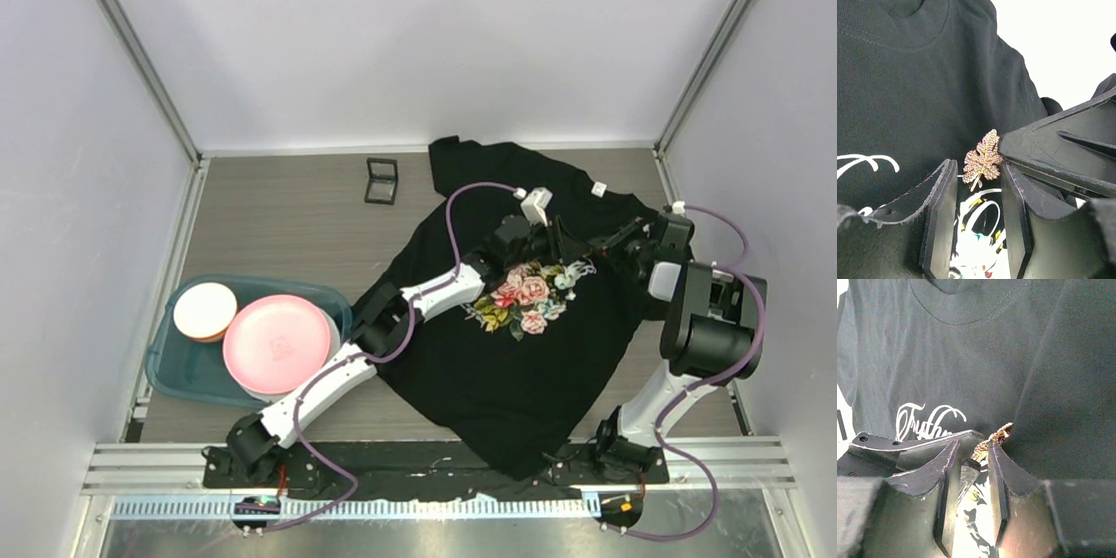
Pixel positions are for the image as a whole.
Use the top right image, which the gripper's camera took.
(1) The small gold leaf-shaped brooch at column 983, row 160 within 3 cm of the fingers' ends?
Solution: yes
